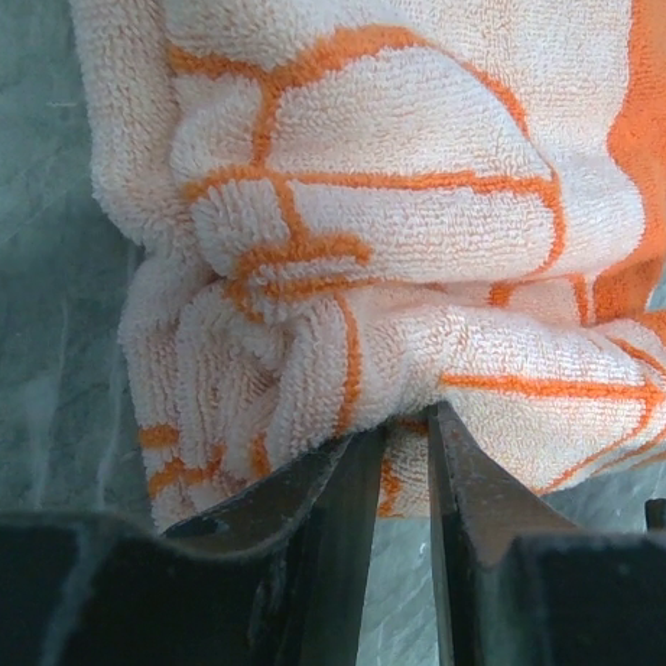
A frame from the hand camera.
1. Does the TCP fall short of the towel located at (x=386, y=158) after 0.02m along its heading?
yes
2. teleop check: sideways distance from claw to the towel?
0.002m to the left
